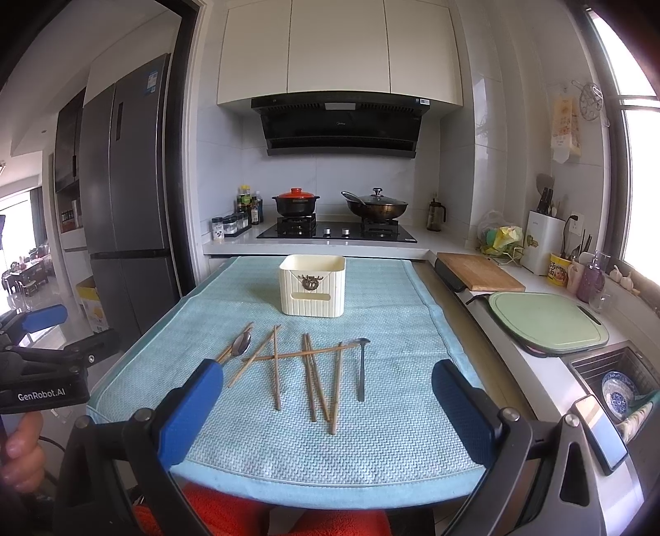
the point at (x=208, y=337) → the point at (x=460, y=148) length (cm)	138.8
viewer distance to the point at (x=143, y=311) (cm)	124.4
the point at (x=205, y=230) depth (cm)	112.4
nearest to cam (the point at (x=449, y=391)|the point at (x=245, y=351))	point at (x=449, y=391)
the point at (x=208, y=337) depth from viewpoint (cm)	55.2
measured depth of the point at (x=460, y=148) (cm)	104.8
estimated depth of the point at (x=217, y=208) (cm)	121.6
